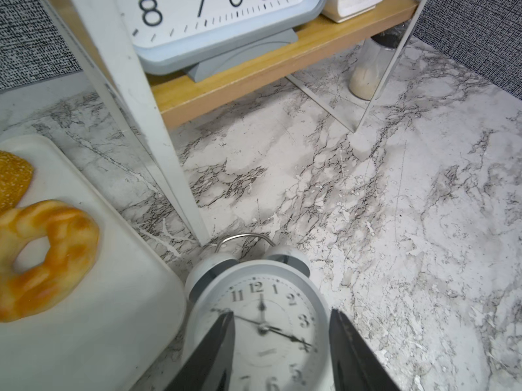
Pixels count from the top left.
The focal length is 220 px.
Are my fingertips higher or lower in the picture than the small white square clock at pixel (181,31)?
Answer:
In the picture, the fingertips appear lower than the small white square clock at pixel (181,31).
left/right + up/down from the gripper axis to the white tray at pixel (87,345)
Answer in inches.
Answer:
It's 6.2 in left and 3.7 in down in the gripper's frame.
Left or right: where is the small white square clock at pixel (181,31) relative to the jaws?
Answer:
Should be left.
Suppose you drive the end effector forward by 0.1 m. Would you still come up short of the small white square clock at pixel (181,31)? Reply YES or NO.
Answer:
NO
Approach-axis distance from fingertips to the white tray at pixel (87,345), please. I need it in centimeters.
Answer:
4.7 cm from the fingertips.
